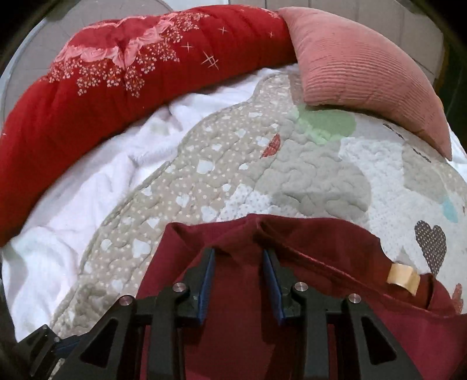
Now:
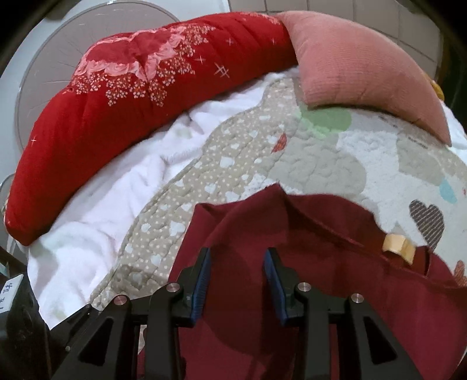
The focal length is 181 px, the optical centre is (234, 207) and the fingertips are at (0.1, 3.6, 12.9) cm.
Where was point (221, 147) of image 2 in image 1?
[200, 148]
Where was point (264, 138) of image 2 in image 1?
[253, 139]
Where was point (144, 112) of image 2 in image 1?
[118, 103]
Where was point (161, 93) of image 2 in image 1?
[138, 82]
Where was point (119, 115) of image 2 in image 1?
[89, 106]
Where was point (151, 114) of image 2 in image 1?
[124, 106]
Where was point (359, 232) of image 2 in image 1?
[362, 261]
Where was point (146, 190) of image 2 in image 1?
[110, 198]
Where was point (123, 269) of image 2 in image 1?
[83, 290]
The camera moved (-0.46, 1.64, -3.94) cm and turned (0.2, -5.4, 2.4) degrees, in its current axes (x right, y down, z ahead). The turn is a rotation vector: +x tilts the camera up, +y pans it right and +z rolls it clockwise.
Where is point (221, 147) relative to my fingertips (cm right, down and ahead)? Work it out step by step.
Same point in image 1: (200, 148)
Lens distortion: small
Corrected for the turn = (200, 148) rotated by (-0.2, 5.4, -2.4) degrees = (215, 151)
Shift in x = 215 − 221 = -6 px, too small to triangulate
Depth ≈ 22.0 cm
Right of the camera ≈ -1.7 cm
Down from the camera ≈ -7.6 cm
Offset = (right, down, depth) − fingertips = (-1.7, -7.6, 22.0) − (0.1, 3.6, 12.9) = (-1.8, -11.2, 9.1) cm
Would the fingertips close on that exact spot? no
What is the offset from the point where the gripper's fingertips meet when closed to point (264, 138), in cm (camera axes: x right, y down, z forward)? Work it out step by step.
Same point in image 1: (253, 139)
Lens distortion: small
Corrected for the turn = (253, 139) rotated by (-0.2, 5.4, -2.4) degrees = (268, 138)
Shift in x = 268 − 264 = 4 px, too small to triangulate
Depth ≈ 22.0 cm
Right of the camera ≈ 3.9 cm
Down from the camera ≈ -9.0 cm
Offset = (right, down, depth) − fingertips = (3.9, -9.0, 22.0) − (0.1, 3.6, 12.9) = (3.8, -12.6, 9.1) cm
Would the fingertips close on that exact spot? no
